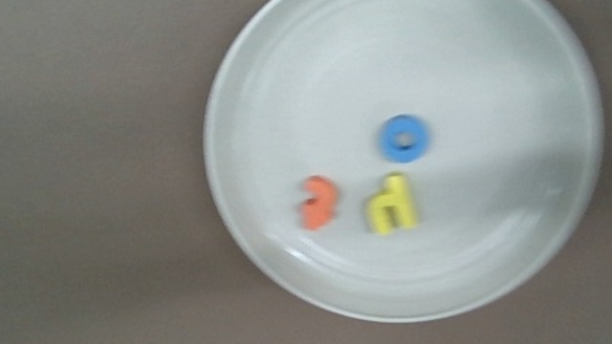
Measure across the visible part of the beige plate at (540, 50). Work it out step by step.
Physical size ≈ 20.1 cm
Edge pixels: (203, 135), (602, 135)
Size in the image = 602 − 203 = 399 px
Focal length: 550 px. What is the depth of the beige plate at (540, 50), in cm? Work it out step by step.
Depth = focal length × physical size ÷ size in the image = 550 × 20.1 ÷ 399 = 27.7 cm
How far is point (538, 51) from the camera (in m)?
0.269
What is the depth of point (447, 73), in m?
0.284
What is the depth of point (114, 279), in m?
0.340
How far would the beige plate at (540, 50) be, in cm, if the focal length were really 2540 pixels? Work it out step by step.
Depth = focal length × physical size ÷ size in the image = 2540 × 20.1 ÷ 399 = 128.0 cm
